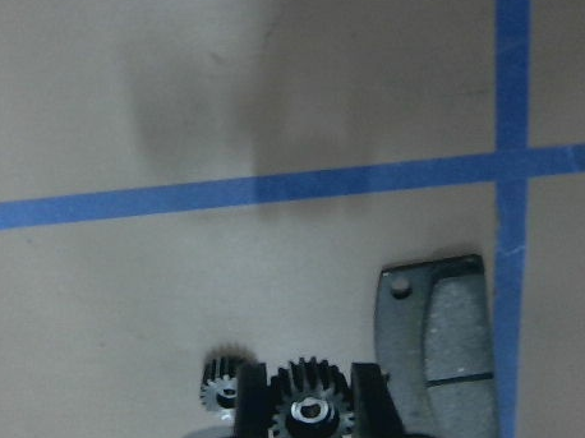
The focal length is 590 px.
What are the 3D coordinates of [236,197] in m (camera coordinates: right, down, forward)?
(-0.018, -0.007, 0.195)

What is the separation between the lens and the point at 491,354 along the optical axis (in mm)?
215

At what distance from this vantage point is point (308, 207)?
198 millimetres

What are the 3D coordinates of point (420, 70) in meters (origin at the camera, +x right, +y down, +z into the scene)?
(0.039, -0.045, 0.179)

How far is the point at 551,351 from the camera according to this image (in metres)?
0.228

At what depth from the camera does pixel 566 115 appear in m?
0.187

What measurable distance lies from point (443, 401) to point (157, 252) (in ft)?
0.388

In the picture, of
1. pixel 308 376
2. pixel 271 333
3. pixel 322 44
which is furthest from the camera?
pixel 271 333

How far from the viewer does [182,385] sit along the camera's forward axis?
23.0cm

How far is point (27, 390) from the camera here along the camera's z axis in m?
0.230

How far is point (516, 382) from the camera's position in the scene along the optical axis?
0.769ft

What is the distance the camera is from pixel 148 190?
0.633 ft

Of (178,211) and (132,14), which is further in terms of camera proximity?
(178,211)

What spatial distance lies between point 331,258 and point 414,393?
0.065m

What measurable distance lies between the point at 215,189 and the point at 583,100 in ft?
0.387

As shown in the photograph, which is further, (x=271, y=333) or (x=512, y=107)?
(x=271, y=333)

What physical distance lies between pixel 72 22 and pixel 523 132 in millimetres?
142

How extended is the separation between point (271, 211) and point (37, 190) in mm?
78

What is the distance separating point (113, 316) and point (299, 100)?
10.4cm

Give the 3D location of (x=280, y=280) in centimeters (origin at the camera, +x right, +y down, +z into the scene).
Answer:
(-0.4, 2.2, 21.0)

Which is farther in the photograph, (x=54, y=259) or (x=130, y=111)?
(x=54, y=259)

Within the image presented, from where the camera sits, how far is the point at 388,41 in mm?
175

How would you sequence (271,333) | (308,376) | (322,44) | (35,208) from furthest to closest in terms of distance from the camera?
(271,333) → (35,208) → (322,44) → (308,376)
